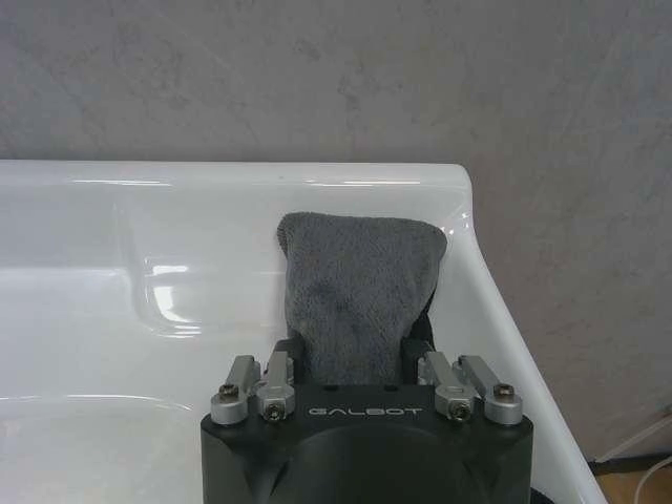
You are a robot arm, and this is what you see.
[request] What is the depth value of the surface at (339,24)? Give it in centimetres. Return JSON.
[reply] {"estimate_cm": 21.9}
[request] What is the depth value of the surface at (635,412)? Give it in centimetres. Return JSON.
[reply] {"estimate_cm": 70.1}
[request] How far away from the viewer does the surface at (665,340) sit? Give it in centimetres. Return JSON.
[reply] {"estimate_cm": 52.9}
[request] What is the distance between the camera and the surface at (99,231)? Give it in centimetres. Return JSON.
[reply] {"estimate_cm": 25.4}
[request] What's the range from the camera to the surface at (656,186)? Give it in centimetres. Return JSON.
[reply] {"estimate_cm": 33.6}
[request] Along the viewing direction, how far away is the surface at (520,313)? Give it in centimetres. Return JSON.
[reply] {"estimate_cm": 44.4}
